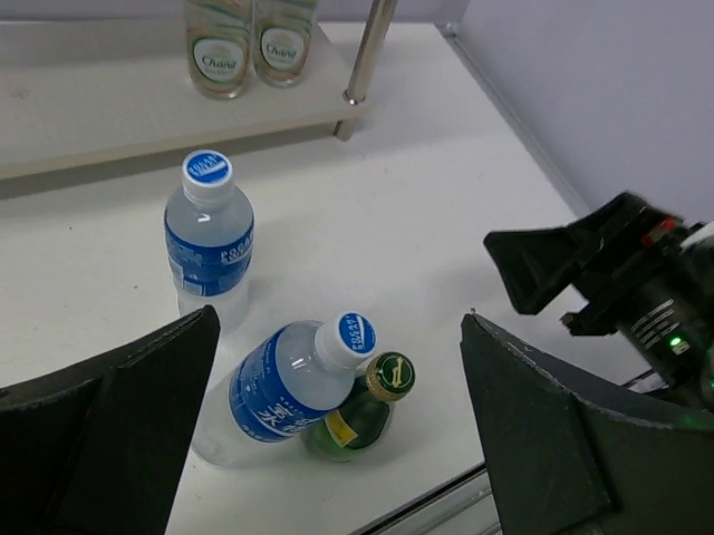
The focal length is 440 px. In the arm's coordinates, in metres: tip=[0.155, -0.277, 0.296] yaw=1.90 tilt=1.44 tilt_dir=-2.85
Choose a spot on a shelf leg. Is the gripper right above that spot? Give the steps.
Shelf leg: at (368, 57)
Spot straight below the gripper: (288, 398)
Error right in the image: about 0.062 m
Error up in the image: about 0.407 m
Image right, in the arm's axes = (cos(yaw), sin(yaw)) = (cos(1.90), sin(1.90)) = (-0.323, 0.946)
Image up, in the arm's axes = (-sin(yaw), cos(yaw)) = (-0.946, -0.323)
Move = error right * image right + error up * image up = 0.062 * (-0.323, 0.946) + 0.407 * (-0.946, -0.323) = (-0.405, -0.073) m
Goal = tip + move = (0.155, -0.277) + (-0.405, -0.073) = (-0.250, -0.350) m
Length of the move = sqrt((-0.405)^2 + (-0.073)^2) = 0.412 m
Lined up (within 0.02 m)? 0.412 >= 0.02, so no
